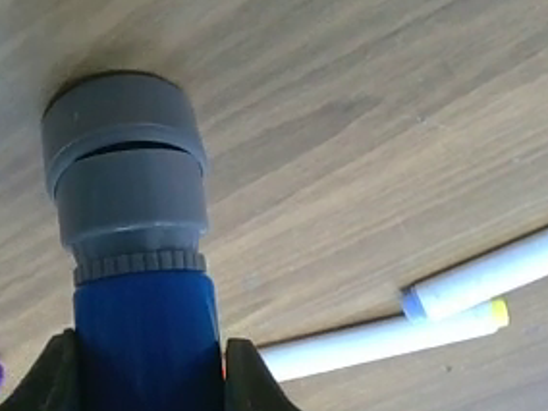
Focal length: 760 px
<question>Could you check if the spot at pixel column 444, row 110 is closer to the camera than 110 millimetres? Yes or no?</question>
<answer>No.</answer>
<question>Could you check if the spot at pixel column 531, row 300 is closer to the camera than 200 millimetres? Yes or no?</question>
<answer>No.</answer>
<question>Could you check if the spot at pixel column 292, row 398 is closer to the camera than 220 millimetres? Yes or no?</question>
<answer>No.</answer>
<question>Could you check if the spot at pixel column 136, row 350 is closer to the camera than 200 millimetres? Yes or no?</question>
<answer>Yes.</answer>
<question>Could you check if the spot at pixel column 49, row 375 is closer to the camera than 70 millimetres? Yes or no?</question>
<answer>No.</answer>
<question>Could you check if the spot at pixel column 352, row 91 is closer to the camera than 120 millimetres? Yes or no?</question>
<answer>No.</answer>
